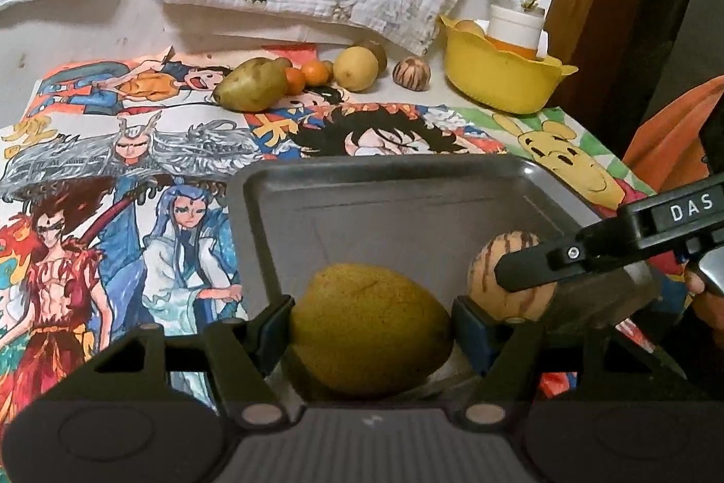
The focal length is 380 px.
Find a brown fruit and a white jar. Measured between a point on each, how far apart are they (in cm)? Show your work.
Brown fruit: at (411, 73), depth ≈ 49.7 cm
White jar: at (514, 29), depth ≈ 46.5 cm
Offset in the image plane ≈ 15.9 cm
Depth offset = 49.7 - 46.5 = 3.2 cm
Distance = sqrt(offset in the image plane^2 + depth offset^2) = sqrt(15.9^2 + 3.2^2) = 16.2 cm
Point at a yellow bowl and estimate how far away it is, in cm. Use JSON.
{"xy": [508, 82], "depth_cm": 48.0}
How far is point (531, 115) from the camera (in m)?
0.56
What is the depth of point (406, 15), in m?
0.50
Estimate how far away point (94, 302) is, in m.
0.16
